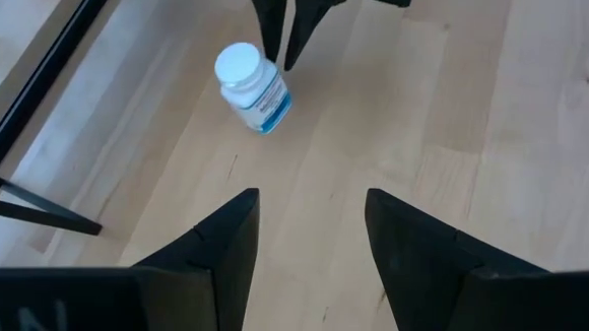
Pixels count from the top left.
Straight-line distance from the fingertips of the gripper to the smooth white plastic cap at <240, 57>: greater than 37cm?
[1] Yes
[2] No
[2] No
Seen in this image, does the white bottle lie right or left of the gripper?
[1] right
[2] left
[2] left
